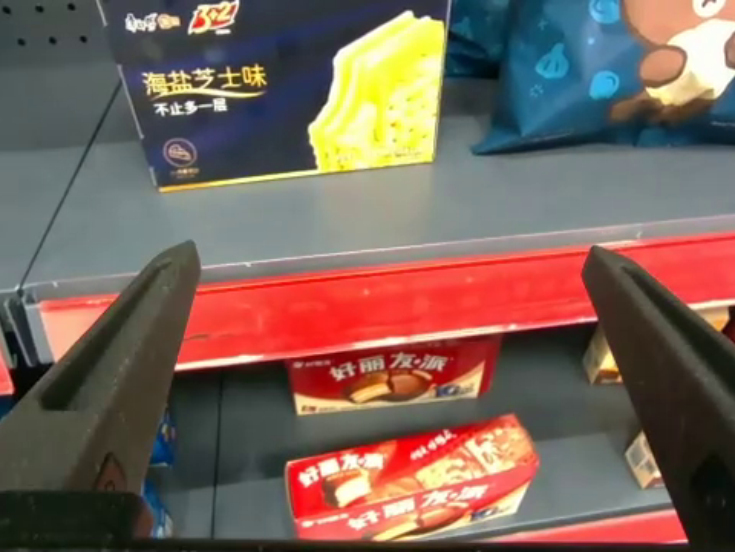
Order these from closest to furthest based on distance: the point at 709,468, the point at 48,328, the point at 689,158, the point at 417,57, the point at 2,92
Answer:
the point at 709,468, the point at 48,328, the point at 417,57, the point at 689,158, the point at 2,92

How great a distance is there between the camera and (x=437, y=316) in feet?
0.816

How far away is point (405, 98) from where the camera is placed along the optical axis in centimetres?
28.0

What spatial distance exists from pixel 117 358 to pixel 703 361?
0.105 m

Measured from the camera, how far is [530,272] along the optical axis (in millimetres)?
247

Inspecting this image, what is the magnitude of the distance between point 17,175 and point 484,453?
449 millimetres

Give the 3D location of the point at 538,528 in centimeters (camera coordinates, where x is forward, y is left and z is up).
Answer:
(55.0, -18.8, -27.8)

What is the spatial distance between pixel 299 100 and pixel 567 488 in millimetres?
533

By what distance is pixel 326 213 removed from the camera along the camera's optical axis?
10.60 inches

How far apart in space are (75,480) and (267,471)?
560 mm

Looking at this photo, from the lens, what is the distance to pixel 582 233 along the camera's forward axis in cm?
25.1

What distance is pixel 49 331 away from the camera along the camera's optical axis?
0.735ft

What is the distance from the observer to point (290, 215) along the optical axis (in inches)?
10.52

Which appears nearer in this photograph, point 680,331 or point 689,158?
point 680,331

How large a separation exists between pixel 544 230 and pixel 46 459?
0.232m

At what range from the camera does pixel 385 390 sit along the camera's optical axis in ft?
2.079

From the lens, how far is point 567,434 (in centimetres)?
63.1

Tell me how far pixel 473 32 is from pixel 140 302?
35.8 centimetres

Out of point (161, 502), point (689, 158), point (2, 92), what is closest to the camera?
point (689, 158)

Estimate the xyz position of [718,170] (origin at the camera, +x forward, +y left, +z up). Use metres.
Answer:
(0.295, -0.207, 0.062)

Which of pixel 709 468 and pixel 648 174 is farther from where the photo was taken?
pixel 648 174

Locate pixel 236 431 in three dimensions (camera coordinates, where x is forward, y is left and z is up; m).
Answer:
(0.623, 0.165, -0.196)
